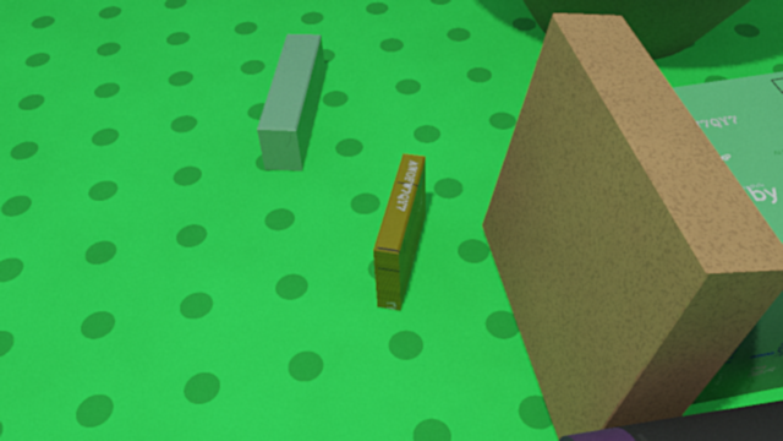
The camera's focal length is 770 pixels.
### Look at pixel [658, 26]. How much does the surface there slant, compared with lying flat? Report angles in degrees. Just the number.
58

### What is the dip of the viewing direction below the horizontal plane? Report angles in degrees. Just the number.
47

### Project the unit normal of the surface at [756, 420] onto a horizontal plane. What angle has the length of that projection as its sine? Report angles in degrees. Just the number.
34

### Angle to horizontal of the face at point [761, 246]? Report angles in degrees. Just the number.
11

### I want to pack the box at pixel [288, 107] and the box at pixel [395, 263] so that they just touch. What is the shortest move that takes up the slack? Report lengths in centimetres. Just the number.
5.4

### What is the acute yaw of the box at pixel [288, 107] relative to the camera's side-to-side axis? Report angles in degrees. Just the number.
85

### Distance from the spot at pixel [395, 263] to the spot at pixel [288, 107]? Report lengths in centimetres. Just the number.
10.8

